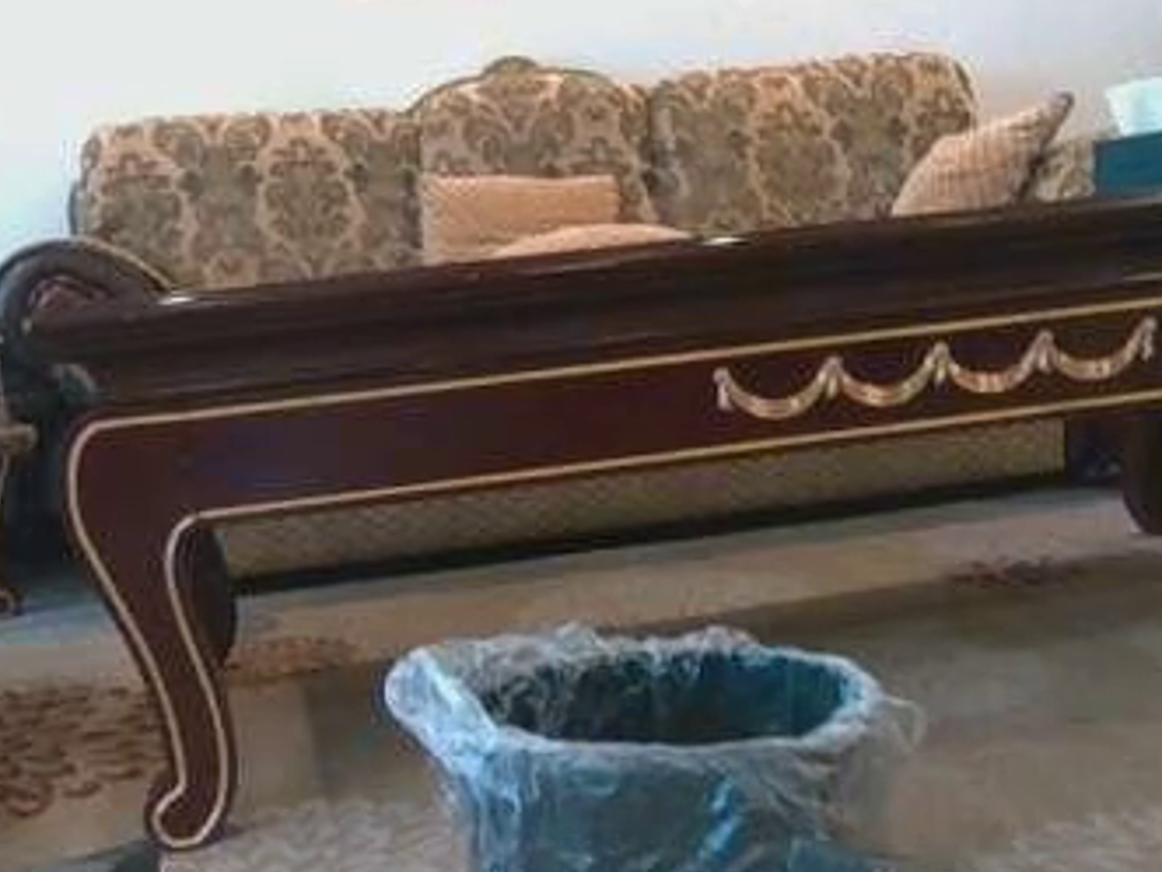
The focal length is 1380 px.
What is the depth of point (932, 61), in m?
3.165
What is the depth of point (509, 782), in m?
0.652
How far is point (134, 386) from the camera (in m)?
1.237
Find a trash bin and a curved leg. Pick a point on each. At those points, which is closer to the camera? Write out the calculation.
Trash bin: pixel (631, 779), depth ≈ 62.5 cm
Curved leg: pixel (1153, 495), depth ≈ 217.4 cm
Compare the depths: 62.5 < 217.4
Closer: trash bin
